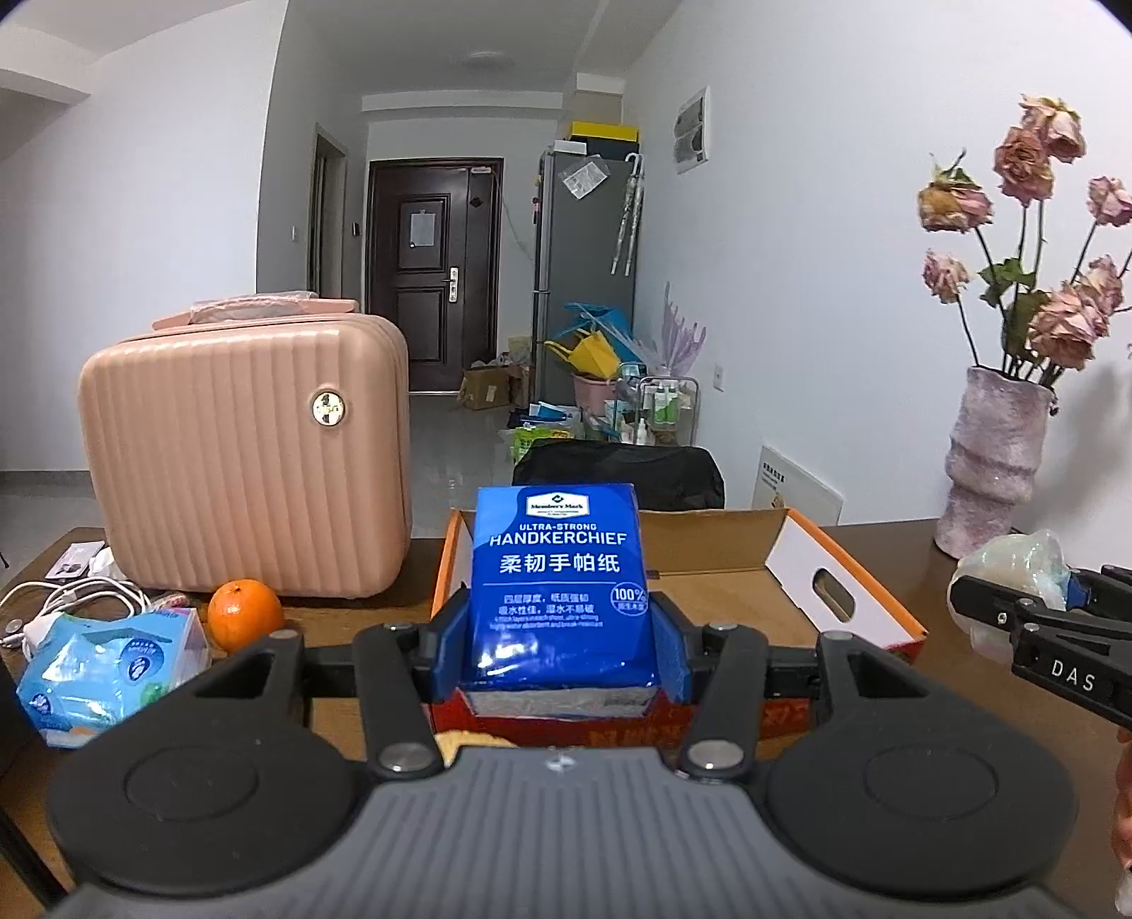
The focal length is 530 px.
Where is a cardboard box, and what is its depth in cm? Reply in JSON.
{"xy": [485, 387], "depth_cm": 413.9}
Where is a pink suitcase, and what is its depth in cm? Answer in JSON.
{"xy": [249, 448], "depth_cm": 35.6}
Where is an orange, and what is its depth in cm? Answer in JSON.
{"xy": [245, 611], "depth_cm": 33.2}
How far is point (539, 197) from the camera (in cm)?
270.8
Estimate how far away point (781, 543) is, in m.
0.498
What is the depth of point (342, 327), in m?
0.349
